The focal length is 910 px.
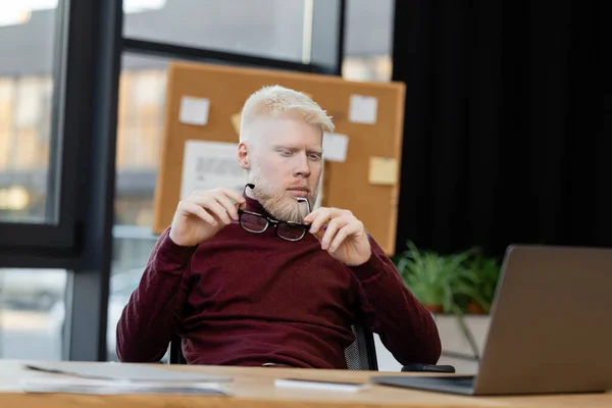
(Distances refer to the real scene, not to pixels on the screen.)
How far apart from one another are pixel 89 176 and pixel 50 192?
165mm

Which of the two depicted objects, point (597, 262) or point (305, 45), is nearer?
point (597, 262)

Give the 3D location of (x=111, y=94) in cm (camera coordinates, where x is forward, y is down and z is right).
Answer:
(361, -44, -77)

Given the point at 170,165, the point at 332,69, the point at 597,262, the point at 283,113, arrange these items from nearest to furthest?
the point at 597,262, the point at 283,113, the point at 170,165, the point at 332,69

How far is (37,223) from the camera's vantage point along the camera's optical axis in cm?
358

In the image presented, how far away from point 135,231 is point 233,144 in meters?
0.64

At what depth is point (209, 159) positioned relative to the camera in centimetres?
359

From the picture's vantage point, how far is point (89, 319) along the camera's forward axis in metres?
3.64

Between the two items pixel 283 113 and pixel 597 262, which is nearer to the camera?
pixel 597 262

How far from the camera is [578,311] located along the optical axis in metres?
1.15

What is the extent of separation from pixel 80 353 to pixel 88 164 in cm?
76

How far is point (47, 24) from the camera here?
371 cm

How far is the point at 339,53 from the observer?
4.18 m

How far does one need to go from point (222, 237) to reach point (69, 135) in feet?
6.10

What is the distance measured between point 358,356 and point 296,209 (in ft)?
1.17

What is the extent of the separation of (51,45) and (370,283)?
7.88 ft

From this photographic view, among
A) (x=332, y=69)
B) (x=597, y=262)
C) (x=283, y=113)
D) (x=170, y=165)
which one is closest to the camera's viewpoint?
(x=597, y=262)

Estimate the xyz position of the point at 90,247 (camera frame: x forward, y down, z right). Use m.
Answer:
(3.66, 0.17, -0.87)

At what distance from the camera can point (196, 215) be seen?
1594 mm

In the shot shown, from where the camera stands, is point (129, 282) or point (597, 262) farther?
point (129, 282)

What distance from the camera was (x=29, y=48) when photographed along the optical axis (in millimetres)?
3676

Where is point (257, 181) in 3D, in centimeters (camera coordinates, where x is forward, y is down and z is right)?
(206, -5, -11)

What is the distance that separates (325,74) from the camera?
13.8 feet
